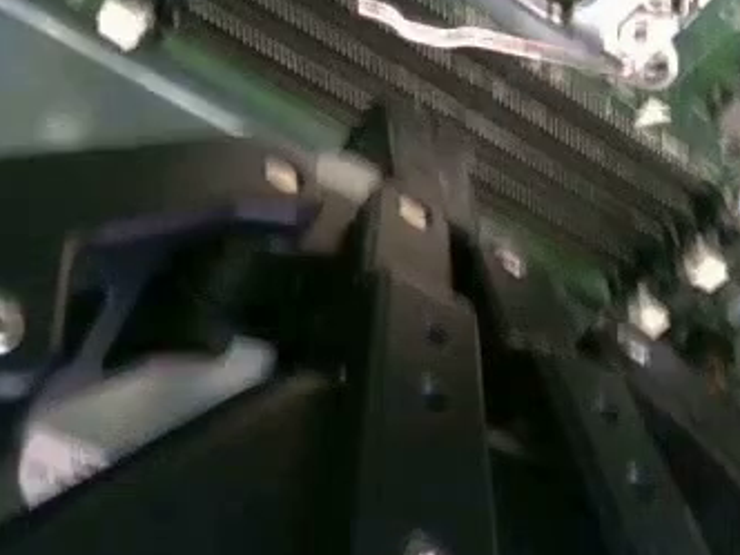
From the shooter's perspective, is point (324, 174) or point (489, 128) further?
point (489, 128)

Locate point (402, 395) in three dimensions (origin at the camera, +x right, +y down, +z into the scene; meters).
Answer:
(0.003, 0.010, 0.081)

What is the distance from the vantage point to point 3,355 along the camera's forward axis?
0.224ft

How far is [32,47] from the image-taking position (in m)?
0.183

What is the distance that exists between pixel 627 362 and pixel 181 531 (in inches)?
2.62

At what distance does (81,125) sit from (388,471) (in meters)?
0.131

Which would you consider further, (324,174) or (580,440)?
(324,174)

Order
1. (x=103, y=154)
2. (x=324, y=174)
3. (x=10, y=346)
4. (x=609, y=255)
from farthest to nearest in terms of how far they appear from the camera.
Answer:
(x=609, y=255) → (x=324, y=174) → (x=103, y=154) → (x=10, y=346)

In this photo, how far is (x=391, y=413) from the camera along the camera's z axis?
7.8cm

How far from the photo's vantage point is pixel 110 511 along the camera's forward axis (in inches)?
2.57

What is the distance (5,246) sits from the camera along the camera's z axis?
0.077 meters

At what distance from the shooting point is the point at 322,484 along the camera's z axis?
3.00 inches

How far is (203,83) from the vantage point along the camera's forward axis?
20.2 centimetres

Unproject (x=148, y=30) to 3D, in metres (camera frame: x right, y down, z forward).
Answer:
(-0.046, -0.052, 0.180)

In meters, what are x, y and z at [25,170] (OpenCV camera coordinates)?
(-0.035, -0.011, 0.087)

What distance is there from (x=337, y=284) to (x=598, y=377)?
3.2 cm

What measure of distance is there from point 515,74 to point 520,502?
0.134 meters

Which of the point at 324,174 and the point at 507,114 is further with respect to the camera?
the point at 507,114

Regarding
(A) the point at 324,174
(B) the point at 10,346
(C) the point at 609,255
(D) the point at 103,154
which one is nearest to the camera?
(B) the point at 10,346

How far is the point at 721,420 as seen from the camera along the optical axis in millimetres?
112

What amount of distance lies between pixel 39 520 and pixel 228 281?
0.154 feet

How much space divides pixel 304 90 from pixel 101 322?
121 millimetres

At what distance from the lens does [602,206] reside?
224 mm
